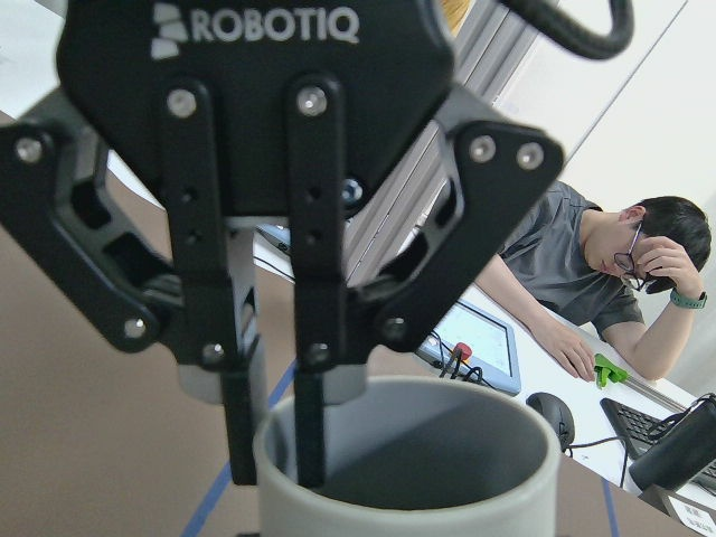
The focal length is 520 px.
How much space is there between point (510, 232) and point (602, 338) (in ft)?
4.661

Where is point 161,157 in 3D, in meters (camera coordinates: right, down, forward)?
(-0.041, -0.023, 0.106)

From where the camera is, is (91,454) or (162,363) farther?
(162,363)

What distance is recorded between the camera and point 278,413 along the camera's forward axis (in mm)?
147

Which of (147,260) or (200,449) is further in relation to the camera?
(200,449)

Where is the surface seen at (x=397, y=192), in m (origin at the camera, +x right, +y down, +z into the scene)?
(0.040, -0.077, 0.542)

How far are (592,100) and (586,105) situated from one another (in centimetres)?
3.0

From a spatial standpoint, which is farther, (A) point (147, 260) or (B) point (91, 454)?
(B) point (91, 454)

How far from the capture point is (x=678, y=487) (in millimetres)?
834

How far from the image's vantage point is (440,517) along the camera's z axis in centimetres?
10.8

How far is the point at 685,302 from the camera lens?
3.641 feet

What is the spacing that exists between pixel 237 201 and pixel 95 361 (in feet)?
1.267

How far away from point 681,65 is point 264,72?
2500mm

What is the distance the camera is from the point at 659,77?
83.09 inches

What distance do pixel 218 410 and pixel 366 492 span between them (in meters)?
0.308

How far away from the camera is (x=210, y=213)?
0.110 meters

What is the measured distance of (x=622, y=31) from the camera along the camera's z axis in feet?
0.374

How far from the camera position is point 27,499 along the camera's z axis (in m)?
0.328

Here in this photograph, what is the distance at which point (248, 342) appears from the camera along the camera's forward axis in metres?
0.132

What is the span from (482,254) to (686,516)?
0.830 metres

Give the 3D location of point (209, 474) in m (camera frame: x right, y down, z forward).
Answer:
(-0.116, 0.161, 0.401)

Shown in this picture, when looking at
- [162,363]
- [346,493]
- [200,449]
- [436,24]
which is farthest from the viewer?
[162,363]

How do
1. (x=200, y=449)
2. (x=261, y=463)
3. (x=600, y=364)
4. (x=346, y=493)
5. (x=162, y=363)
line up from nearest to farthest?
(x=261, y=463) < (x=346, y=493) < (x=200, y=449) < (x=162, y=363) < (x=600, y=364)
